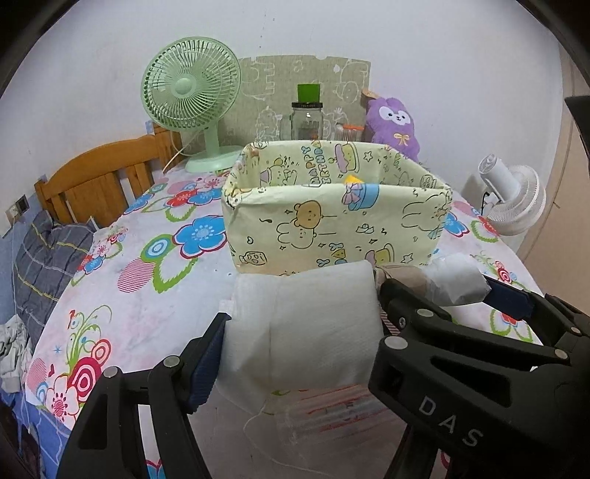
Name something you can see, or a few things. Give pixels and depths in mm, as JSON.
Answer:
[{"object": "bench", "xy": [147, 294], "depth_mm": 202}, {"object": "wrapped white roll", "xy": [457, 280], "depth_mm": 123}, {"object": "fabric box", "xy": [332, 224], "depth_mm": 168}, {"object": "white folded cloth", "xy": [306, 324], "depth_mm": 93}]

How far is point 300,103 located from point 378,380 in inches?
20.24

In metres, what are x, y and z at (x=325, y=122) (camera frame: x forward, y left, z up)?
(0.561, -0.081, 0.387)

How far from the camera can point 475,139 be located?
21.25 inches

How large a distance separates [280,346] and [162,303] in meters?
0.168

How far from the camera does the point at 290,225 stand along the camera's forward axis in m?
0.166

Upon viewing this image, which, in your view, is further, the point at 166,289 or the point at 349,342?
the point at 166,289

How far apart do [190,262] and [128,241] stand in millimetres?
140

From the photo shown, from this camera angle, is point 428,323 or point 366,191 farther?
point 366,191

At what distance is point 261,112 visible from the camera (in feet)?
1.761

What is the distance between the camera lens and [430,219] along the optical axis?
0.175m

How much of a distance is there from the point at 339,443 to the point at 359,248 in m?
0.154

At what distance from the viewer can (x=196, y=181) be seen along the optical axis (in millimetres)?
425

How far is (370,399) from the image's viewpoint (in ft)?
0.431

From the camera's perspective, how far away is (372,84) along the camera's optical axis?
0.476 metres

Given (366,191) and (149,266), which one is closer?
(366,191)

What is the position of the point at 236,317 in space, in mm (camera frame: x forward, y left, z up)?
(101, 28, -28)

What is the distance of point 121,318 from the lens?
177mm
